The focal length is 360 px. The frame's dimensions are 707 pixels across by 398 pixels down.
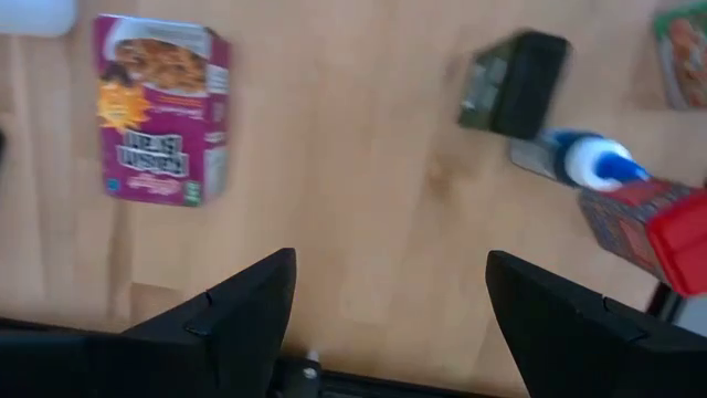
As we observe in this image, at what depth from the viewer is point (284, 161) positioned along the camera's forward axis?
0.29 m

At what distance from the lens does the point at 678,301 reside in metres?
0.32

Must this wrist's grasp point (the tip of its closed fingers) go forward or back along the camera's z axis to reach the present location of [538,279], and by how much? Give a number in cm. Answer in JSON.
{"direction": "back", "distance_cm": 2.7}

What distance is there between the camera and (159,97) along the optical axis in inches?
9.38

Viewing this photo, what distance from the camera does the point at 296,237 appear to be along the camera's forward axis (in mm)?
308

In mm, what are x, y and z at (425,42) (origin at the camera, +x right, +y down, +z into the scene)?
(52, -120, 268)

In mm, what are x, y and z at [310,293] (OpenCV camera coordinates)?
(-41, 82, 322)

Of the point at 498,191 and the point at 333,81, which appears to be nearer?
the point at 333,81

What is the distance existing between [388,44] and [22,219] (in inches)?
13.40

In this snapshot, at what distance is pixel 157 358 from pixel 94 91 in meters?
0.31

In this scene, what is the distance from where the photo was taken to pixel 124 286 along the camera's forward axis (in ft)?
1.05

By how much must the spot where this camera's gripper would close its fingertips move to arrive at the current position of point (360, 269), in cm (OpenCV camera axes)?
(-0.7, 4.0, 20.7)

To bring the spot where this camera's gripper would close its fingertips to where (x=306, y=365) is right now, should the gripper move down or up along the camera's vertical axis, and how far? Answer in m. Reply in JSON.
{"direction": "down", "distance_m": 0.125}

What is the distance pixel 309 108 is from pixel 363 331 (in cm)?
20.4

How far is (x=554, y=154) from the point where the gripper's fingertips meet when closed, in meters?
0.17

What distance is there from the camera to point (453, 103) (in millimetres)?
280

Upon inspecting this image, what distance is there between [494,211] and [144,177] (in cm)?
27.4

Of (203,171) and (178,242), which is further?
(178,242)

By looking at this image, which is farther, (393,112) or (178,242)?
(178,242)

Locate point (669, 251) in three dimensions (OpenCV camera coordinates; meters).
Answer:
(0.199, 0.031, 0.224)

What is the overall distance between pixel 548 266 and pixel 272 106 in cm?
27.4

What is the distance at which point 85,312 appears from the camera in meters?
0.33

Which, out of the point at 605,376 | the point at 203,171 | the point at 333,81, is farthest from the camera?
the point at 333,81

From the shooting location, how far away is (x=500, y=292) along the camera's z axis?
0.10m

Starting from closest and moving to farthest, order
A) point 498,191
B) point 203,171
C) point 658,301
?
point 203,171, point 498,191, point 658,301

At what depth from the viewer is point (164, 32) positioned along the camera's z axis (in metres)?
0.23

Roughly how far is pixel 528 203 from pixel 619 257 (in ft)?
0.28
